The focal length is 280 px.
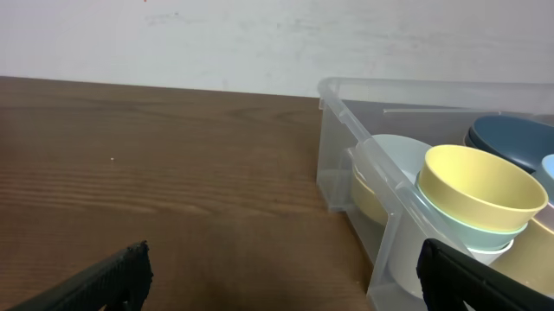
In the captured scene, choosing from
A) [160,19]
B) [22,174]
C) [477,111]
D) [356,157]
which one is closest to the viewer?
[356,157]

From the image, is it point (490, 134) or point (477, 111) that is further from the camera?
point (477, 111)

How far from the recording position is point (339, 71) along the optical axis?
582 mm

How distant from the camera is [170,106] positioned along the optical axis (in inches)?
20.57

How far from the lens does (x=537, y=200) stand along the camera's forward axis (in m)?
0.182

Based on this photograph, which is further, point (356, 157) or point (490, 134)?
point (490, 134)

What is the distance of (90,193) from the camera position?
0.327 meters

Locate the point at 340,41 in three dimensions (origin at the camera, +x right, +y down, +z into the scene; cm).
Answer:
(12.0, -22.5, 54.6)

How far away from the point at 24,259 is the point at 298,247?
25.5cm

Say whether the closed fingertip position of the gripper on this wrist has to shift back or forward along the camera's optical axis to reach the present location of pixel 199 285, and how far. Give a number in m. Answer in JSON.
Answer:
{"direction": "forward", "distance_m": 0.155}

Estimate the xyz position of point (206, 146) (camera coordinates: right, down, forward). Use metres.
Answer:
(-0.111, -0.015, 0.429)

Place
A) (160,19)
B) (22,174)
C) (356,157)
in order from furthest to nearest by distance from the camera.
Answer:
(160,19) > (22,174) > (356,157)

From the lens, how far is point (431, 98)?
0.366 meters

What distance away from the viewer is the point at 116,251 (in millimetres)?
269

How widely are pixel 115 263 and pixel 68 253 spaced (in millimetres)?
249

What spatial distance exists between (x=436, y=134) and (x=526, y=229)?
198mm

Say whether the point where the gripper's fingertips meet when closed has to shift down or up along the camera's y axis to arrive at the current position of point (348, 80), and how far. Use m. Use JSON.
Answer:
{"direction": "up", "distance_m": 0.123}

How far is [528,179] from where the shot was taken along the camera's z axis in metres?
0.198

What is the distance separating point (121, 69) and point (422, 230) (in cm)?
61.2

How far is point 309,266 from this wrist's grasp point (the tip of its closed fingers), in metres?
0.199

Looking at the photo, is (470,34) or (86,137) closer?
(86,137)

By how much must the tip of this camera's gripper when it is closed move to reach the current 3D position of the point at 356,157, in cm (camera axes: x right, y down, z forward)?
(6.6, -3.2, 14.2)

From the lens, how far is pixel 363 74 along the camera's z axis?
0.587 m

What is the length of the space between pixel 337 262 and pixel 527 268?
0.532 ft

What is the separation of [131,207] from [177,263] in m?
0.097

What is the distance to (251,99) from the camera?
1.909 ft

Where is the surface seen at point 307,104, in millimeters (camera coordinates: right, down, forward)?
(60, -107, 588)
